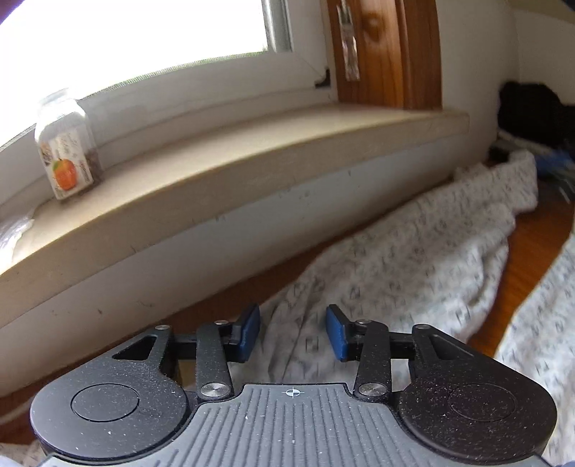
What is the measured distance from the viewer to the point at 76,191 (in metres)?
0.14

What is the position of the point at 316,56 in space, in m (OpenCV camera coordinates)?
(0.027, -0.225, 0.265)

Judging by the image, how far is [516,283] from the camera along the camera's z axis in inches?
6.67

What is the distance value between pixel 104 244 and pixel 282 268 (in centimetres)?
14.9

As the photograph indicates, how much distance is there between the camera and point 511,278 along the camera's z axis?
0.576 ft

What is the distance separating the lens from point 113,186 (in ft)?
0.46

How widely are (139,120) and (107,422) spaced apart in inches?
9.48

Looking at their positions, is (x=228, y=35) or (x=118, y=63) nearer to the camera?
(x=118, y=63)

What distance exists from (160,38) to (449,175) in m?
0.43

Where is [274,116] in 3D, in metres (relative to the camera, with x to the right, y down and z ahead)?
(-0.020, -0.130, 0.252)

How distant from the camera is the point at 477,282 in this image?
0.579 feet

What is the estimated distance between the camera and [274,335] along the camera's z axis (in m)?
0.17

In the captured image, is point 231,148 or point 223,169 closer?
point 223,169

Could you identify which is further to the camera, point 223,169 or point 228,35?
point 228,35

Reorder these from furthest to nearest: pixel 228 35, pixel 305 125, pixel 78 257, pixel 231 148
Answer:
pixel 228 35
pixel 305 125
pixel 231 148
pixel 78 257

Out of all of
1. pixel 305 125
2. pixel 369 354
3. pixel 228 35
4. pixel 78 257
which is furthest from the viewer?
pixel 228 35

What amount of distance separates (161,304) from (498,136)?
68.7 cm

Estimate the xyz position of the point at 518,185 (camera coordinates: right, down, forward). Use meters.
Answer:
(0.317, -0.083, 0.274)

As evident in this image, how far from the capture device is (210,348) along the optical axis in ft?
0.26

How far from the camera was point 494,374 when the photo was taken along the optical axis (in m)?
0.05

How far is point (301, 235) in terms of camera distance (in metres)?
0.24

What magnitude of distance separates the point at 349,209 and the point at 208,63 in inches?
7.98

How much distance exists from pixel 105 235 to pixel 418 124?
0.830 feet
